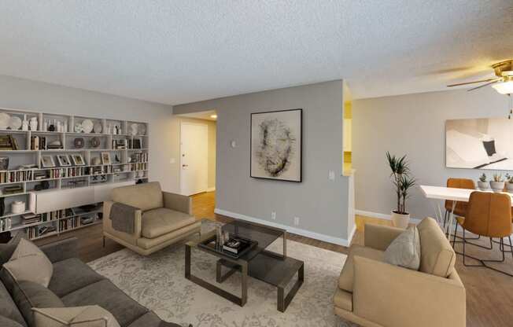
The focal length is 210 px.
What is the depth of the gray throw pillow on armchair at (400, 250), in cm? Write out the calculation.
Endpoints: (413, 225), (412, 270)
True size ≈ 32.4 cm
Size in pixels = √((413 − 412)² + (270 − 225)²) = 45 px
Distance from the camera = focal length × true size / size in pixels = 210 × 32.4 / 45 = 151.2 cm
